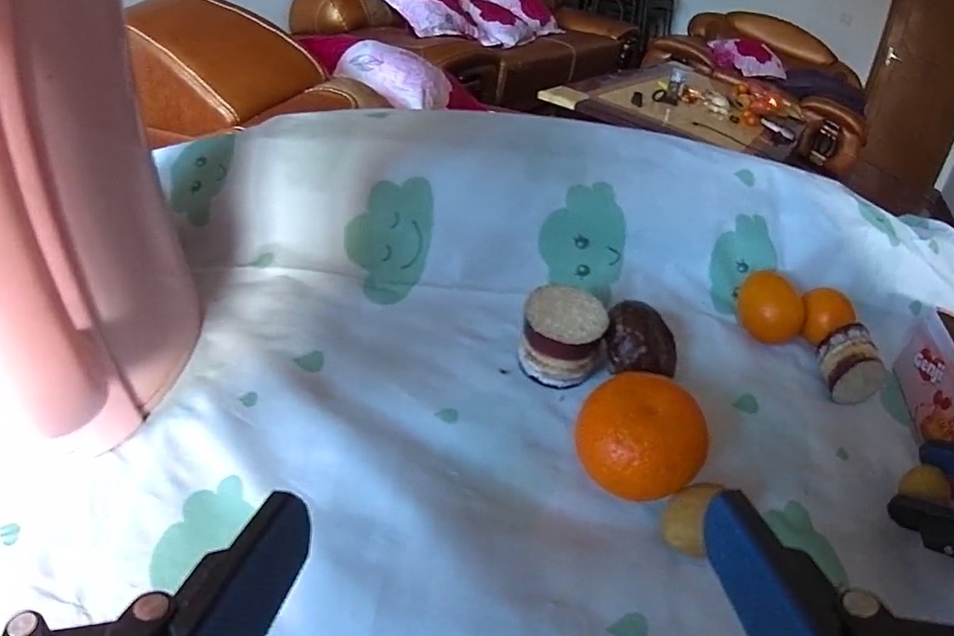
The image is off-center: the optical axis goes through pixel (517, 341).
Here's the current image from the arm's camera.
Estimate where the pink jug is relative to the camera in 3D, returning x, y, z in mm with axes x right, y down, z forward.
-141, -41, 128
